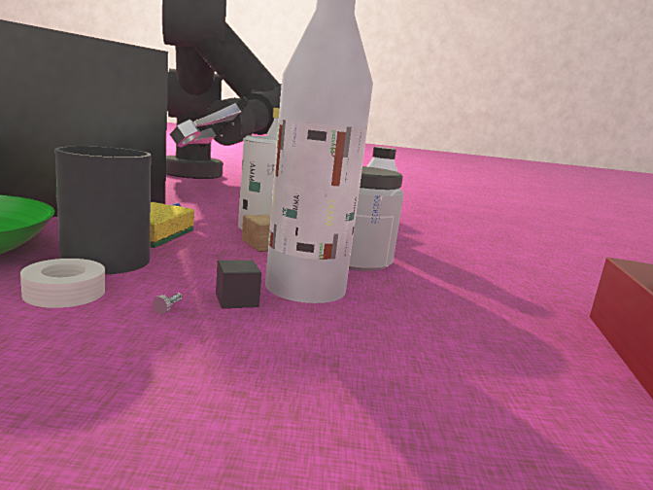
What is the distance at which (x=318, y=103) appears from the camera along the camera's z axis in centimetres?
36.1

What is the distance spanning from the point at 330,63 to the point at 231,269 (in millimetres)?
177

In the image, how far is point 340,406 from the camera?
0.266 m

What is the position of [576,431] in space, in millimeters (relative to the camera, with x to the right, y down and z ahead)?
(141, 105, 273)

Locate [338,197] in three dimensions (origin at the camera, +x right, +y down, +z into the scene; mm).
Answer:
(9, -39, 386)

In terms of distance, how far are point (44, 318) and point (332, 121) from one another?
256 millimetres

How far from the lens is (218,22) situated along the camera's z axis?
2.672ft

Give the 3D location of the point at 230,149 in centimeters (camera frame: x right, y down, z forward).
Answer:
(-35.5, -35.3, 171.4)

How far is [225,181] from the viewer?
3.250 ft

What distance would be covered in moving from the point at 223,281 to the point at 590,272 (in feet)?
1.567

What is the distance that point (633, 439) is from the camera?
272mm

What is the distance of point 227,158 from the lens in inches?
55.10

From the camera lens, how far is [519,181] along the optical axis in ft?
5.514

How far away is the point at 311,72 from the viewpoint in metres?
0.358

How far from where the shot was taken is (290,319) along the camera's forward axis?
369mm
